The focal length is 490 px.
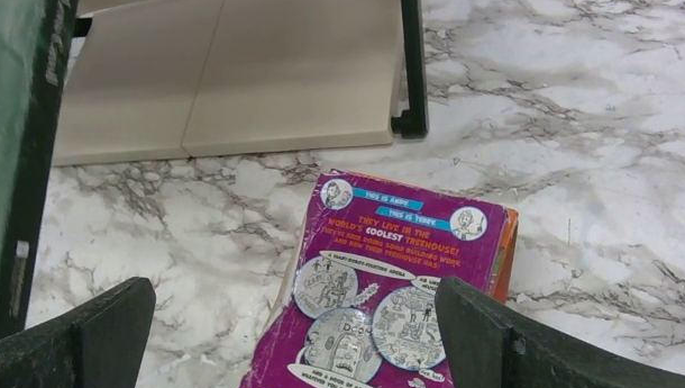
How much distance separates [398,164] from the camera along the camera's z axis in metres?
0.460

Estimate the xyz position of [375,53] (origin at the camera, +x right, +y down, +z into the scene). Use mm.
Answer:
(32, -138, 492)

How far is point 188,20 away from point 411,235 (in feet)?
1.484

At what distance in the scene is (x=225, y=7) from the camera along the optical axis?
0.603m

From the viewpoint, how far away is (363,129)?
457 millimetres

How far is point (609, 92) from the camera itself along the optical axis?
1.403 feet

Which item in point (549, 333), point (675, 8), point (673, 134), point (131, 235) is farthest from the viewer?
point (131, 235)

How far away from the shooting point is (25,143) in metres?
0.136

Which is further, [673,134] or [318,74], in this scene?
[318,74]

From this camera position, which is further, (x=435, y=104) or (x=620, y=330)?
(x=435, y=104)

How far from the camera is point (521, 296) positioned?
37.3 cm

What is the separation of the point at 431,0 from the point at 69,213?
48.7 cm

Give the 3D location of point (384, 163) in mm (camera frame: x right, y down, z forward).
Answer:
(39, -28, 465)

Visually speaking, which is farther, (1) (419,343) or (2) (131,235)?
(2) (131,235)

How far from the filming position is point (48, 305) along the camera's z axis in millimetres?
517

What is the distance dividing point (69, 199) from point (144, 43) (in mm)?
222

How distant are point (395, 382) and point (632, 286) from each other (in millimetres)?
194

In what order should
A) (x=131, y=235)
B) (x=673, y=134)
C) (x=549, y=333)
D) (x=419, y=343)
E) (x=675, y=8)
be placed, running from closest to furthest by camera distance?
1. (x=549, y=333)
2. (x=419, y=343)
3. (x=673, y=134)
4. (x=675, y=8)
5. (x=131, y=235)

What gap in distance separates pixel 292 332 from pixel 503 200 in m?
0.212

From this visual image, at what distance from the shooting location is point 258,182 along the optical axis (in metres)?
0.501

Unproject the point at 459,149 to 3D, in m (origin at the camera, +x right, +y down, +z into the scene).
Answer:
(0.104, -0.040, 0.447)

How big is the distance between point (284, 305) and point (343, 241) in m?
0.058

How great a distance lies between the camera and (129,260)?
1.674 feet
